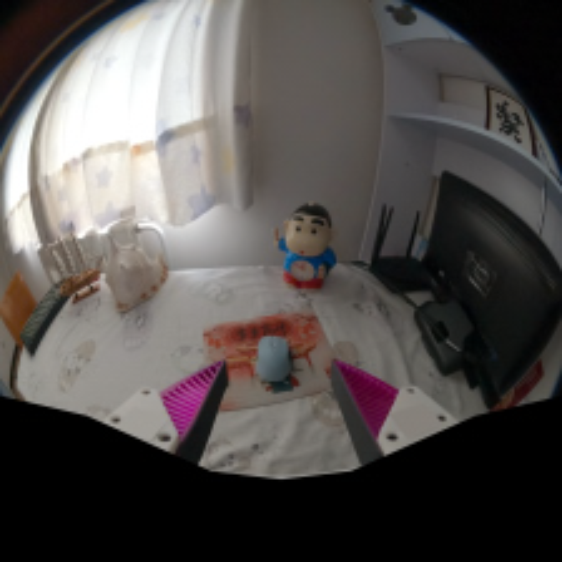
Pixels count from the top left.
Prompt: Give me the depth of pixel column 214, row 329.
Response: about 46.5 centimetres

Prompt: How much distance separates the camera from pixel column 299, row 319?
Response: about 50.2 centimetres

Prompt: How far does pixel column 272, row 274 lie from the point of view of this shot?
Response: about 62.6 centimetres

Prompt: Checking: how far is pixel column 131, row 199 from my camera right now?
Response: about 65.6 centimetres

